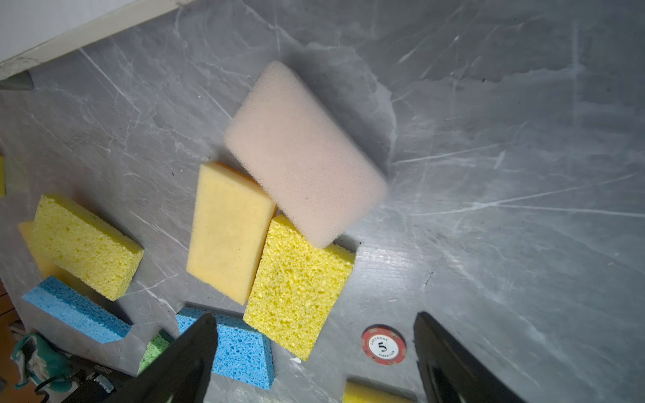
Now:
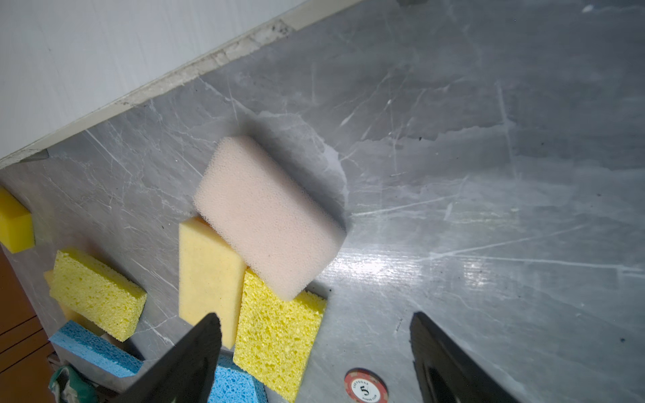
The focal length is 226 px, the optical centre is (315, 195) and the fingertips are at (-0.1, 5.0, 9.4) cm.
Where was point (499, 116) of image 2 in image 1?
[570, 59]
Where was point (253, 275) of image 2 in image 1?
[281, 223]
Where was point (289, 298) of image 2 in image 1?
[320, 247]
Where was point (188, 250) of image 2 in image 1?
[208, 195]
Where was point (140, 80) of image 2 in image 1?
out of view
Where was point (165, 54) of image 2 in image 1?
out of view
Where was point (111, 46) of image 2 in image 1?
out of view
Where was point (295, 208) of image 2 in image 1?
[344, 145]
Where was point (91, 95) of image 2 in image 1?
out of view
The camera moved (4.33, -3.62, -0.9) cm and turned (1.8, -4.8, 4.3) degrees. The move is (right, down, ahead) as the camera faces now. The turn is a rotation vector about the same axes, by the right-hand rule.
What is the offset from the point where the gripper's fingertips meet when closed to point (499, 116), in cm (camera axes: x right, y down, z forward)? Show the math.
Same point in image 1: (570, 59)
Lens distortion: small
With the camera's turn undone = (570, 59) rotated by (-1.8, 4.8, -4.3) degrees = (599, 34)
Shift in x = 599 - 499 = 100 px
Pixels from centre = 599 - 315 = 284 px
Depth = (focal length * move right - pixels from centre * move ahead) / shift = (226 * 4.33 - 284 * (-0.9)) / 100 = (978.58 - (-255.6)) / 100 = 1234.18 / 100 = 12.3 cm
Right of the camera ≈ 10.0 cm
Down from the camera ≈ -4.1 cm
Offset = (right, down, depth) - fingertips = (10.0, -4.1, 12.3) - (-0.1, 5.0, 9.4) = (10.1, -9.1, 2.9) cm
Between the fingers? no
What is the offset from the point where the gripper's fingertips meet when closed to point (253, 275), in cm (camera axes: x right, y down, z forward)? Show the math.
Same point in image 1: (281, 223)
Lens distortion: small
With the camera's turn undone = (281, 223) rotated by (-1.8, 4.8, -4.3) degrees = (302, 232)
Shift in x = 302 - 253 = 49 px
Pixels from centre = 302 - 315 = -13 px
Depth = (focal length * move right - pixels from centre * move ahead) / shift = (226 * 4.33 - (-13) * (-0.9)) / 49 = (978.58 - 11.7) / 49 = 966.88 / 49 = 19.7 cm
Right of the camera ≈ -5.3 cm
Down from the camera ≈ 6.6 cm
Offset = (right, down, depth) - fingertips = (-5.3, 6.6, 19.7) - (-0.1, 5.0, 9.4) = (-5.2, 1.6, 10.3) cm
Between the fingers? no
